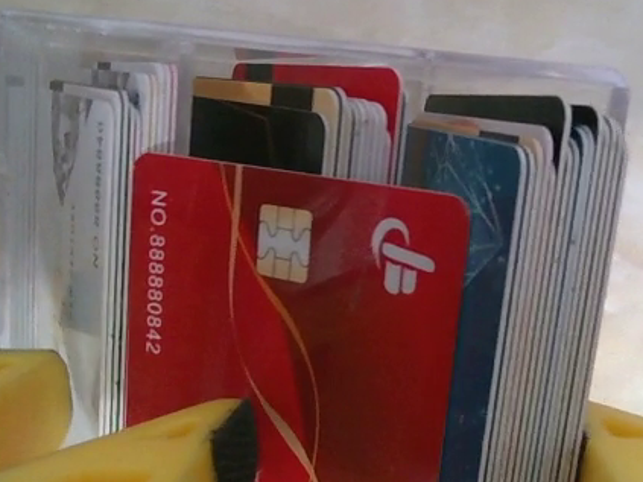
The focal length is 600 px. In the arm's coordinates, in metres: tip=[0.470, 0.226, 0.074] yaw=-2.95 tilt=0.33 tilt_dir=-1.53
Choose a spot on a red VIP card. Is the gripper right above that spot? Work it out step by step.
Red VIP card: at (300, 294)
Going straight down, the gripper lands at: (401, 428)
Offset right in the picture ≈ -0.014 m
Offset up in the picture ≈ 0.024 m
Picture right, in the arm's axes = (cos(yaw), sin(yaw)) = (cos(-2.95), sin(-2.95)) = (-0.982, -0.190)
Picture up, in the arm's axes = (-sin(yaw), cos(yaw)) = (0.190, -0.982)
Move = offset right × picture right + offset up × picture up = -0.014 × (-0.982, -0.190) + 0.024 × (0.190, -0.982) = (0.018, -0.021) m
New position = tip + move = (0.470, 0.226) + (0.018, -0.021) = (0.488, 0.205) m
Length of the move = √(0.018² + (-0.021)²) = 0.028 m
Lined up (within 0.02 m)? 0.028 ≥ 0.02, so no
